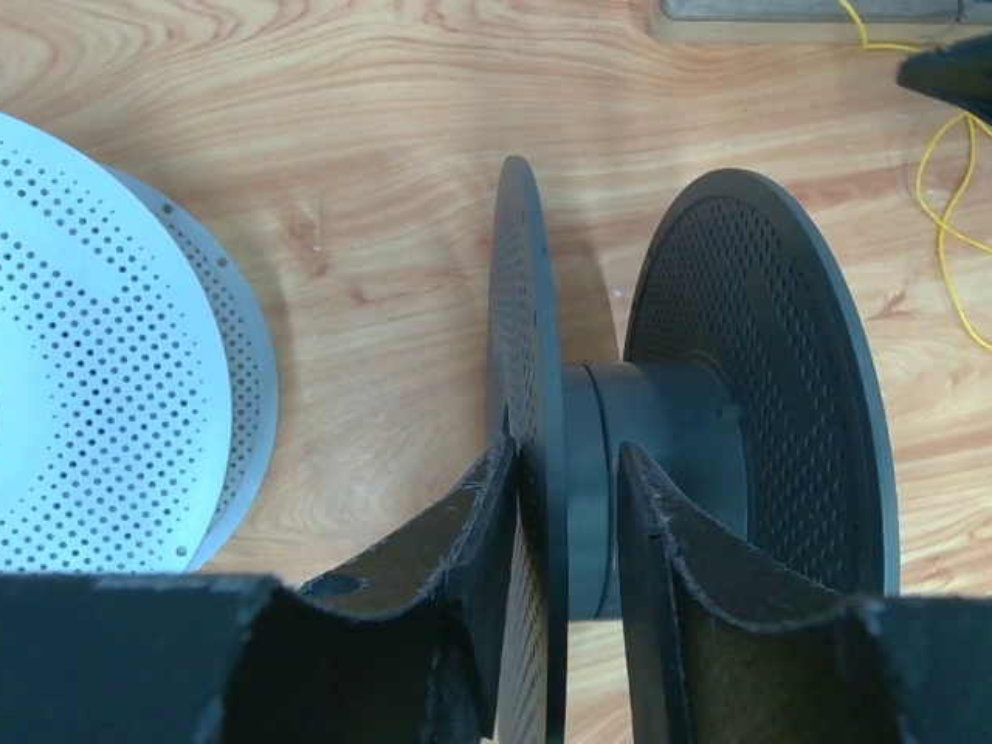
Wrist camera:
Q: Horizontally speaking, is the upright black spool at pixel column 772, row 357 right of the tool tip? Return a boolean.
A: true
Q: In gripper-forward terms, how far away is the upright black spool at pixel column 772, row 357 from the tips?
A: 2.8 centimetres
